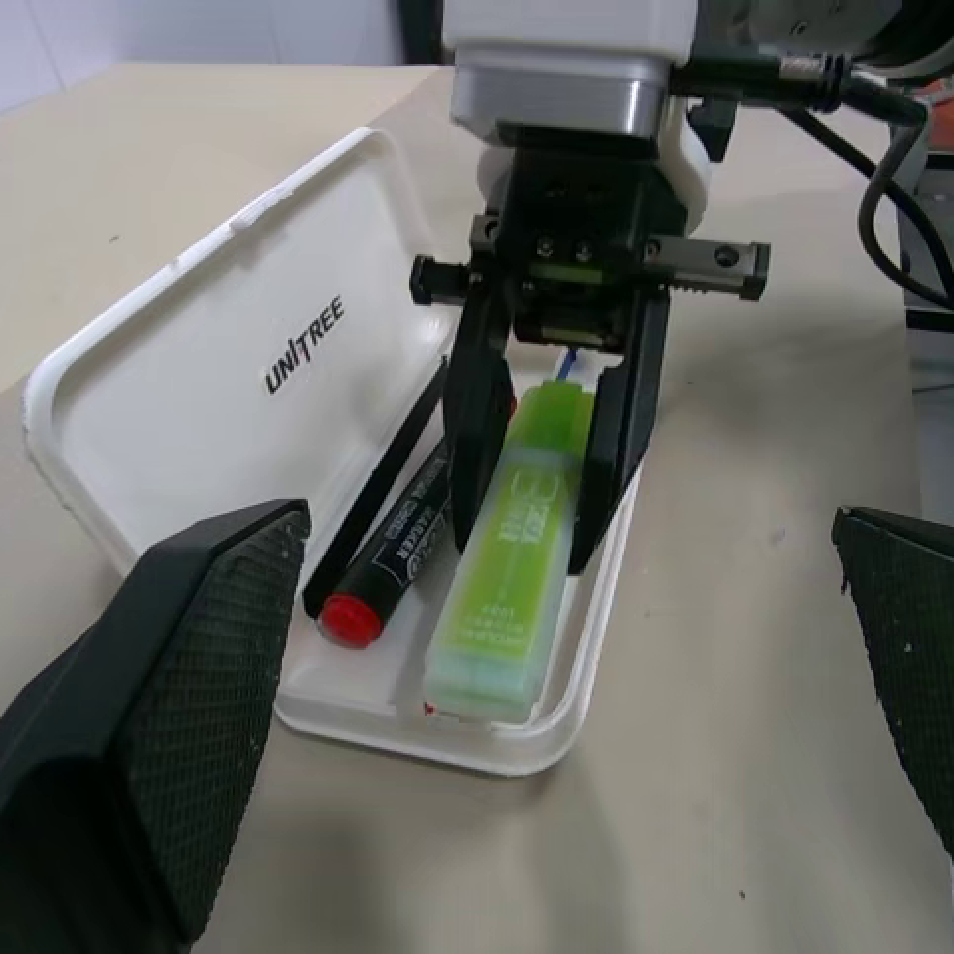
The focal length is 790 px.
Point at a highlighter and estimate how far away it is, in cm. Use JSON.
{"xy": [513, 557], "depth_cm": 18.4}
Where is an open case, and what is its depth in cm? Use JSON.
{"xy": [205, 388], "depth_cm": 20.6}
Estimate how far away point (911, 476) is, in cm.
28.8
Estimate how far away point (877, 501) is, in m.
0.28
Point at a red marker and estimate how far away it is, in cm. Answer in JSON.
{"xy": [384, 557], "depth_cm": 23.4}
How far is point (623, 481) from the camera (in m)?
0.18
